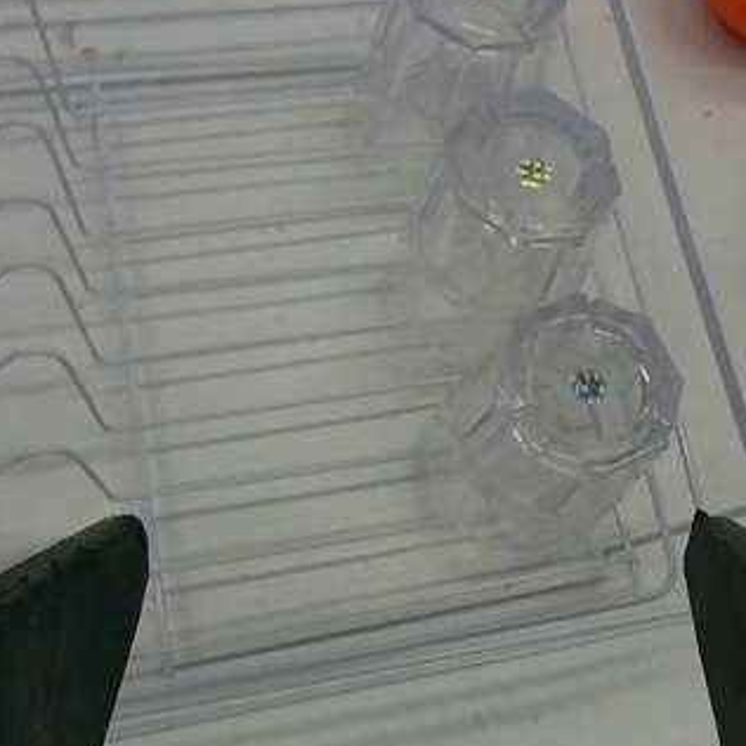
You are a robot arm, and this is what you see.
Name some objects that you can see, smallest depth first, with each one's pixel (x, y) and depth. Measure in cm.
1. clear plastic cup: [541, 440]; 30.7 cm
2. clear plastic cup: [518, 192]; 33.2 cm

